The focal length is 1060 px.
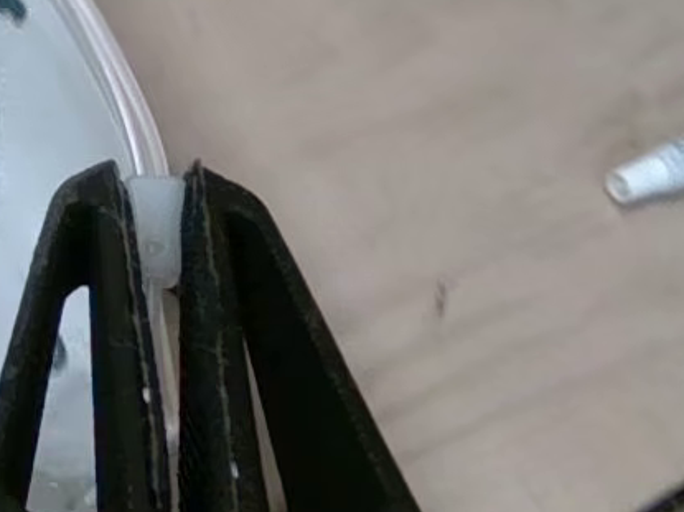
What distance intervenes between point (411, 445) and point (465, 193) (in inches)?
2.91

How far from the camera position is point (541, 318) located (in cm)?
29.9

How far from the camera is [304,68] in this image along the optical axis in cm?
32.0

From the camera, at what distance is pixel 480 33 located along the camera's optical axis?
13.16 inches

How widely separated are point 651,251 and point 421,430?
0.082 metres

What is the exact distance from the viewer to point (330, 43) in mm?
325

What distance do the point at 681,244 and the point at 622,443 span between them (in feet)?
0.194

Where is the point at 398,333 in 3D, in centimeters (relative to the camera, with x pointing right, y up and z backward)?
(1.3, -2.0, -29.1)

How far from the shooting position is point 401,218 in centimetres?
30.5

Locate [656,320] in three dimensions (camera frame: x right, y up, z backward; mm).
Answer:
(77, -16, -304)

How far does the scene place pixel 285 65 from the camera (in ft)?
1.050

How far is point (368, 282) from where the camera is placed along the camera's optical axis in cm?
29.6

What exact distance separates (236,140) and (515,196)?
0.254ft

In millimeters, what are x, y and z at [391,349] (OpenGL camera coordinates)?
(11, -24, -289)

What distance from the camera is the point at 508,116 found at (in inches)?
12.73

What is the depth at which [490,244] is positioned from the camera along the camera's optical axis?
306 mm
